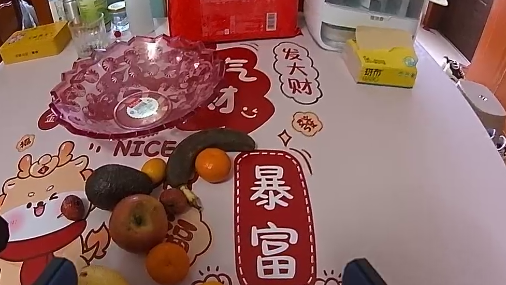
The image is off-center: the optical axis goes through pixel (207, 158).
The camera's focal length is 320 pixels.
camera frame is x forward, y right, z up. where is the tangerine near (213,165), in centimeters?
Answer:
(39.1, 0.4, 0.3)
